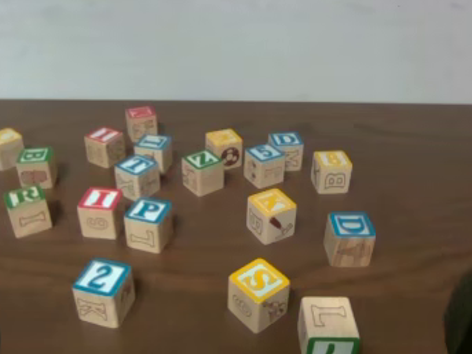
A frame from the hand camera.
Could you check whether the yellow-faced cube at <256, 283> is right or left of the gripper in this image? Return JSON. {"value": "right"}
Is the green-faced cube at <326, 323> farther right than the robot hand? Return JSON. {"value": true}
